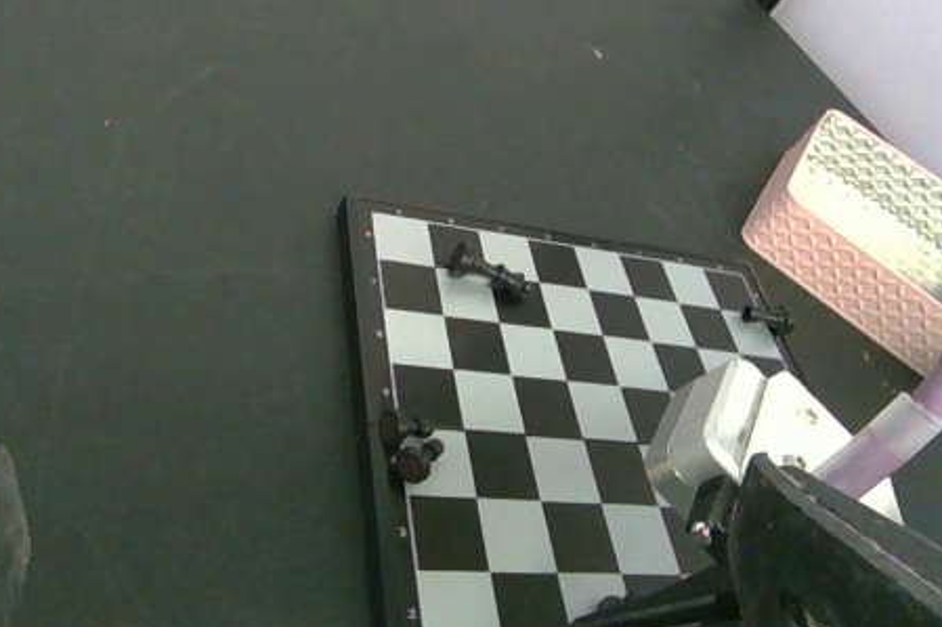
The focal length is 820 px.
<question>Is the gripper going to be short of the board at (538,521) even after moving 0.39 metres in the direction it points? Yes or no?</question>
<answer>No</answer>
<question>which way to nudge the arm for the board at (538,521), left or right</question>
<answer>Right</answer>
